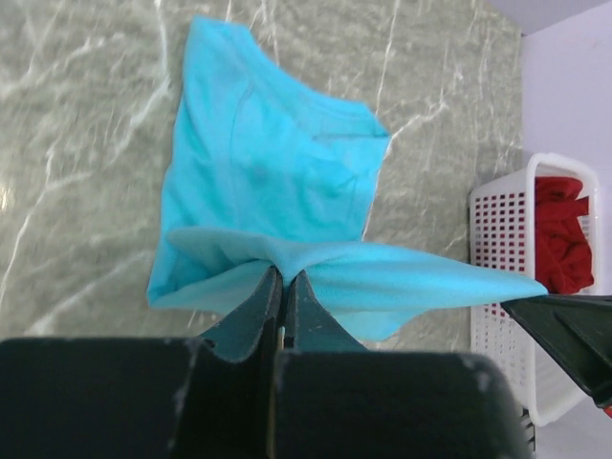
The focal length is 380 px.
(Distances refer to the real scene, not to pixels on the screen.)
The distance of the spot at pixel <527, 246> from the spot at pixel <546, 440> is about 460 millimetres.
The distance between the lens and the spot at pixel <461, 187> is 547 millimetres.
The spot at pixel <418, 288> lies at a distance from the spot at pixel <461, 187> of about 406 millimetres.
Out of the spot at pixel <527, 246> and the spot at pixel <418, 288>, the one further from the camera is the spot at pixel <527, 246>.
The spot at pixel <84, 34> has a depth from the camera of 261 millimetres.
